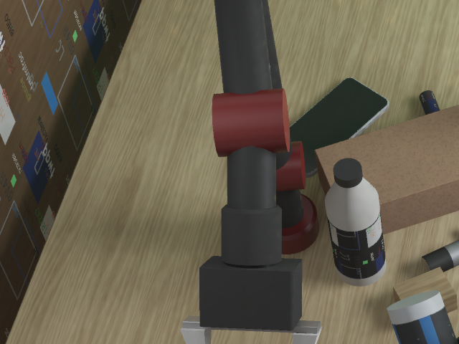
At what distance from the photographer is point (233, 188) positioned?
1221 mm

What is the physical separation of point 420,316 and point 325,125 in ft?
1.317

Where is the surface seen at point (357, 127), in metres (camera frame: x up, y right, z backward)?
(0.054, 0.155, -1.784)

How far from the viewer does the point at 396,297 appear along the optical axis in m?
1.612

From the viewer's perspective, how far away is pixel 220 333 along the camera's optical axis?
1.640 meters

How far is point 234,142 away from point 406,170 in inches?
19.67

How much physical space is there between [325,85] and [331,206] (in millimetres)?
319

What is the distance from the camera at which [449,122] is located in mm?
1702

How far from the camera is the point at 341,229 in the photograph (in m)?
1.573

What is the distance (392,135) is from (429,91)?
118 millimetres

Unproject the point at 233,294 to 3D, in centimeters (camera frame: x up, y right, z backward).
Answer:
(-10.2, 0.3, -122.0)

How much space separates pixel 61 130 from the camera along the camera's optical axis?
1944 mm

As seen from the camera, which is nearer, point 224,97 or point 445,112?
point 224,97

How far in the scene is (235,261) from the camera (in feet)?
4.006

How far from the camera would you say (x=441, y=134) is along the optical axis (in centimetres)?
169.3

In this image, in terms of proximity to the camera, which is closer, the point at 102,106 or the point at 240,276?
the point at 240,276

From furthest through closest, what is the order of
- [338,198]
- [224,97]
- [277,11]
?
[277,11]
[338,198]
[224,97]

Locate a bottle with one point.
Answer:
[355,226]
